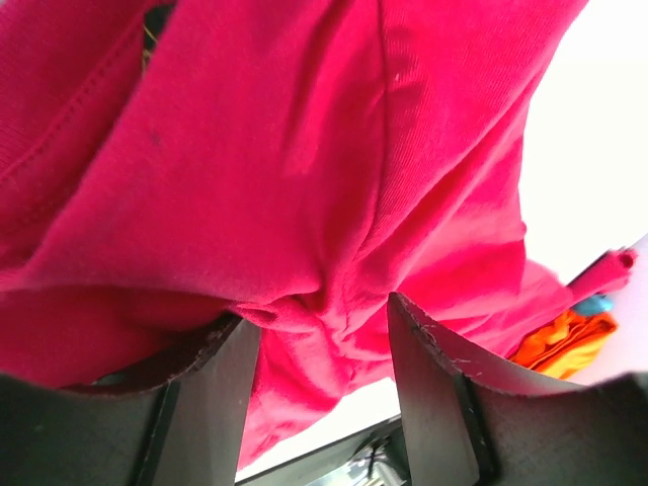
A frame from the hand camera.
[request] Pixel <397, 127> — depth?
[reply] 10.7 centimetres
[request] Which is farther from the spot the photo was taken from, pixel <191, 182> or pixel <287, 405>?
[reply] pixel <287, 405>
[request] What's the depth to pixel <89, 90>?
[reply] 7.1 centimetres
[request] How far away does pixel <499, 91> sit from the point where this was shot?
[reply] 11.2 centimetres
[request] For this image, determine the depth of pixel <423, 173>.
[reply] 11.6 centimetres
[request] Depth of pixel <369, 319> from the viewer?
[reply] 16.6 centimetres
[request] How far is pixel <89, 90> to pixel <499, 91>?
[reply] 10.2 centimetres
